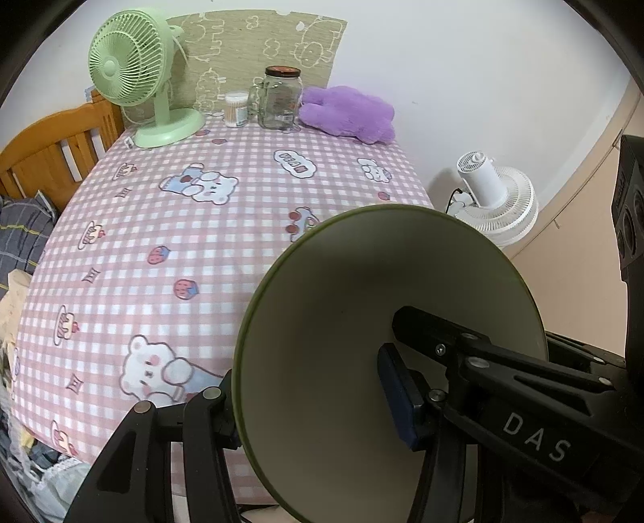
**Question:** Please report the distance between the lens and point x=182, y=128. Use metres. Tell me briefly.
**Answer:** The distance from the camera to point x=182, y=128 is 0.381 metres.

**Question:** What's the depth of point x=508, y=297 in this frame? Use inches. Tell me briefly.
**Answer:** Point x=508, y=297 sits 3.7 inches from the camera.

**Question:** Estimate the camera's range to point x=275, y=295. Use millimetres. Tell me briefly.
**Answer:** Point x=275, y=295 lies at roughly 79 millimetres from the camera.

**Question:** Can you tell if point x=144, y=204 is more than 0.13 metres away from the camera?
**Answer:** Yes.

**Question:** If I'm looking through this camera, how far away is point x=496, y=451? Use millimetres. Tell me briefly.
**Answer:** Point x=496, y=451 is at a depth of 41 millimetres.

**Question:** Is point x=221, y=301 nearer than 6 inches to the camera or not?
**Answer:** No.

